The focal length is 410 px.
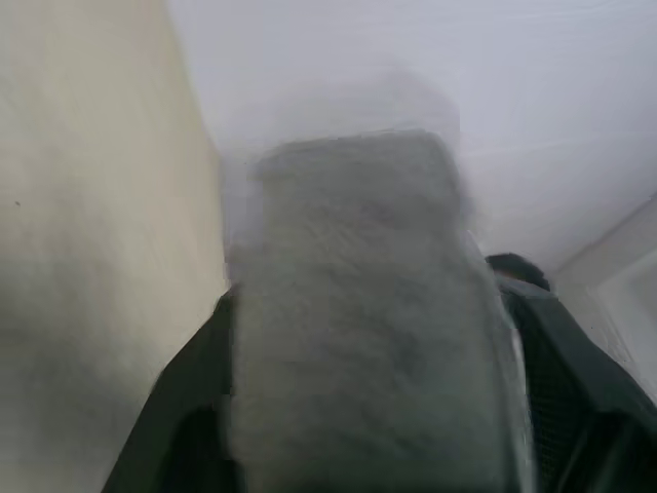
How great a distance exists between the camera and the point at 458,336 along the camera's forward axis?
6.1cm

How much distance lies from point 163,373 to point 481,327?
0.168 feet

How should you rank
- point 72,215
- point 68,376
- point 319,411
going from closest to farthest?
point 319,411 < point 68,376 < point 72,215

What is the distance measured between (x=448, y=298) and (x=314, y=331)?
21mm

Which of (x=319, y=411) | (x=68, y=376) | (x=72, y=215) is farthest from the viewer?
(x=72, y=215)

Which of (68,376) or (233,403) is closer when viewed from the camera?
(233,403)

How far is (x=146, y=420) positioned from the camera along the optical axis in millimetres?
61

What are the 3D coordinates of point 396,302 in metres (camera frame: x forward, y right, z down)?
(0.062, 0.010, 0.008)

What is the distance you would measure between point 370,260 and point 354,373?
0.018 m

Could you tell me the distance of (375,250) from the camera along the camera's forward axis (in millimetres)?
66

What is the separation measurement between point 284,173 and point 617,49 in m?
1.057

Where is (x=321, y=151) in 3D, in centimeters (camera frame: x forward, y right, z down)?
(7.6, -0.2, -1.8)

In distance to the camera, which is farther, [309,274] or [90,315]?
[90,315]

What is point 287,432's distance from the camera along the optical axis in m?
0.057

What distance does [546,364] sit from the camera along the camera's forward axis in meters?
0.066

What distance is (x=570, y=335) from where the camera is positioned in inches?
2.68

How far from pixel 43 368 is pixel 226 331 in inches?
4.41

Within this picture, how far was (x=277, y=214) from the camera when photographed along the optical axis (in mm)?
71

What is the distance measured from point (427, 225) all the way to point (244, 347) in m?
0.036

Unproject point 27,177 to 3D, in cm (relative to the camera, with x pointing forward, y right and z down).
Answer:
(15.9, -12.1, -2.8)

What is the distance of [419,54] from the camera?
81.7 centimetres

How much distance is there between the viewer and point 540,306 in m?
0.073

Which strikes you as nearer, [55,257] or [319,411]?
[319,411]
